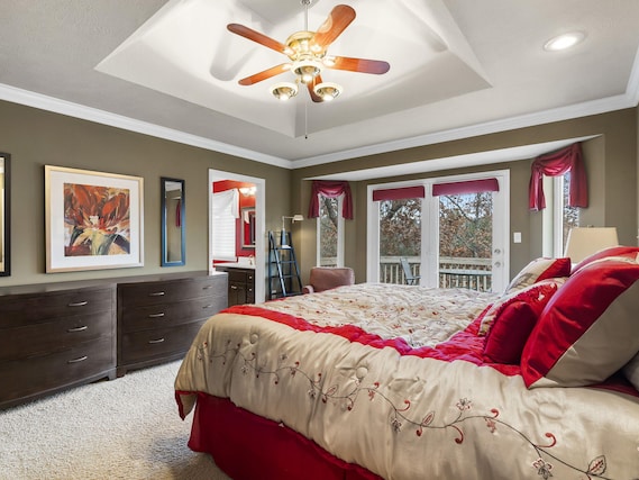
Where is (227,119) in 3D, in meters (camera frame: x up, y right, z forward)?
(1.23, -0.95, 3.46)

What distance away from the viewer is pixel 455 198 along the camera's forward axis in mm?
4678

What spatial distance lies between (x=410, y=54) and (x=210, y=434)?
120 inches

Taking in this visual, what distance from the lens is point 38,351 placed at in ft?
8.16

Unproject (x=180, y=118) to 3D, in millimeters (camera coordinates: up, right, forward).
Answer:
(1237, -1424, 3435)

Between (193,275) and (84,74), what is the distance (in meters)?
1.98

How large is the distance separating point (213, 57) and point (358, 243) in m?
3.50

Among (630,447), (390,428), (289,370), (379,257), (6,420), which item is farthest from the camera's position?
(379,257)

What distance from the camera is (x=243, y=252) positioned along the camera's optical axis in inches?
246

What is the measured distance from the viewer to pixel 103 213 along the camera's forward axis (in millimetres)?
3295

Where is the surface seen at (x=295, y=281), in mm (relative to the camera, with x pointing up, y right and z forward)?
(-674, -387, 5483)

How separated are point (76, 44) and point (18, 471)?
2.51 m

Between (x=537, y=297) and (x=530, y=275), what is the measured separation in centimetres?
78

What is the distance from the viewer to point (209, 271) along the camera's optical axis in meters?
4.07

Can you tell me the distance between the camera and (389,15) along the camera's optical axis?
94.5 inches

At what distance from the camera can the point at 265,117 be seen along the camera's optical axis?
12.0ft

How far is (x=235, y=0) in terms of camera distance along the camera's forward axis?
2.26m

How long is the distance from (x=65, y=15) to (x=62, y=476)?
2.49 metres

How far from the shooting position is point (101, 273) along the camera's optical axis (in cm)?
331

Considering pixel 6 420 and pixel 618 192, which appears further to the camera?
pixel 618 192

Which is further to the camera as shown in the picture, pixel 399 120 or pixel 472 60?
pixel 399 120

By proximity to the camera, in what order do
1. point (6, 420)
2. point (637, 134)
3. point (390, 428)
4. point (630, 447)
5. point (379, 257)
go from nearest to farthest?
1. point (630, 447)
2. point (390, 428)
3. point (6, 420)
4. point (637, 134)
5. point (379, 257)
